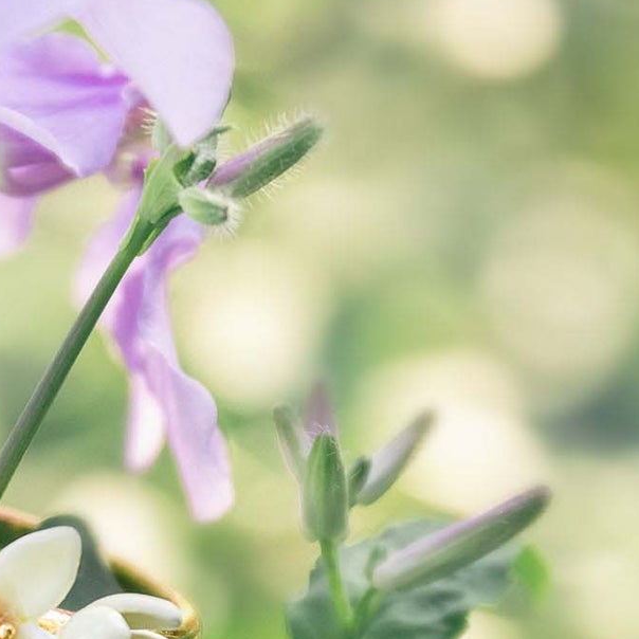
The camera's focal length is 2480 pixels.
What depth would a depth sensor at the camera report for the gold ring seen at (24, 526)? A rough figure will do.
Answer: Approximately 15 cm.
How far away from the viewer does the purple flower seen at (159, 361) sit? A rough figure will do.
Answer: Approximately 15 cm.
